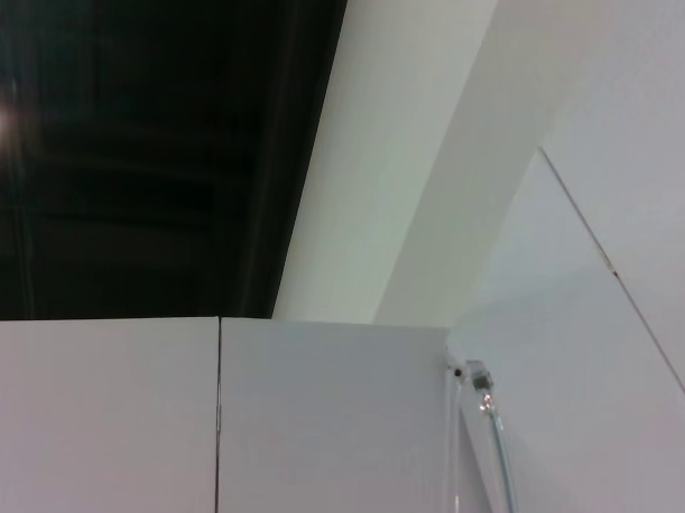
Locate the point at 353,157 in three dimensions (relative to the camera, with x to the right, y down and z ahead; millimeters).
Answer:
(31, -275, 1876)

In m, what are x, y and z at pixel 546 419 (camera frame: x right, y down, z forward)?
(0.224, 0.180, 0.751)

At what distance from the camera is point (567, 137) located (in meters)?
0.735

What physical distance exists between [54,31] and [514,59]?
6.283 ft

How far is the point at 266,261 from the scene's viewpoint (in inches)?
102.08

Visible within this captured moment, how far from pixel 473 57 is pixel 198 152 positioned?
1687 millimetres

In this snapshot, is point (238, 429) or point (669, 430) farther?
point (238, 429)

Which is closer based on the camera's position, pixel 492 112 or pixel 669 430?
pixel 669 430

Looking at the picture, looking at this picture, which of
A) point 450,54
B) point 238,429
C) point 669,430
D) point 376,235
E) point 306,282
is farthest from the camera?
point 306,282

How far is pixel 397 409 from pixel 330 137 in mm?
1357

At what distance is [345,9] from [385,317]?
1.075 metres

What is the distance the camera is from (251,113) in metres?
2.583

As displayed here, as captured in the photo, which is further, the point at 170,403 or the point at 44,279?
the point at 44,279

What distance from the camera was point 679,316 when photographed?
0.566m

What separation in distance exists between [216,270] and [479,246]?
2.067 meters

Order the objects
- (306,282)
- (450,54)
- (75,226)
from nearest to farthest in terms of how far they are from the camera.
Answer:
(450,54) < (306,282) < (75,226)

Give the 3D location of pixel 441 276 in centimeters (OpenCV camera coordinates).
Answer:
(18.5, 3.7, 126.7)

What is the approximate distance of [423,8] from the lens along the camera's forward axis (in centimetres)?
146.4

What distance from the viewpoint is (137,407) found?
0.887 m

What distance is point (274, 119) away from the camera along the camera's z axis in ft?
7.571

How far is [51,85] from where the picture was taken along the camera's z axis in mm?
2540

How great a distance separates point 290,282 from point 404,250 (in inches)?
43.96

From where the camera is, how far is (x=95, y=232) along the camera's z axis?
2.930 metres
